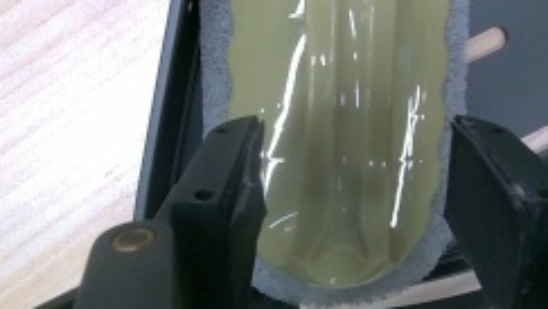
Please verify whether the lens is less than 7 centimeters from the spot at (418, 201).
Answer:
No
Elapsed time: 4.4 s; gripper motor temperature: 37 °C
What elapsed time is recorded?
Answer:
4.4 s
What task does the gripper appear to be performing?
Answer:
The gripper appears to be grasping, or preparing to grasp, the object positioned between its two black fingers.
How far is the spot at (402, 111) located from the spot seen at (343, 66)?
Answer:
Approx. 3.1 centimeters
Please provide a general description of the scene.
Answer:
Two black gripper fingers are positioned on either side of a glossy, olive-green object with a rounded end and a rough grey border. The object is above a dark, tray-like item with elongated openings. A pale surface resembling wood is visible at the left.
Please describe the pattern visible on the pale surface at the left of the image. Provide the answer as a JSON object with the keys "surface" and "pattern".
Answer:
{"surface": "pale, wood-like surface", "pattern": "light wood grain streaks"}
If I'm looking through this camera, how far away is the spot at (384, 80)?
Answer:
Approx. 12.5 centimeters
